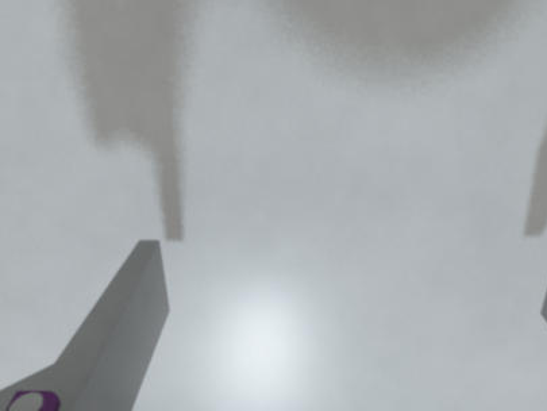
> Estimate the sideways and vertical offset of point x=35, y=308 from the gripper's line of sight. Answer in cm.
10.0 cm left, then 2.6 cm down
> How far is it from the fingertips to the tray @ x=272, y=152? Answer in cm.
About 4.2 cm
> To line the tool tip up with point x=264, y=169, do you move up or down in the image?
Up
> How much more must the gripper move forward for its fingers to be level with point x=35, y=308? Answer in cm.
About 1.5 cm
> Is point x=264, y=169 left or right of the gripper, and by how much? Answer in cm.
2.5 cm left
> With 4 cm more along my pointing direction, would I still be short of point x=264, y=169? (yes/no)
No
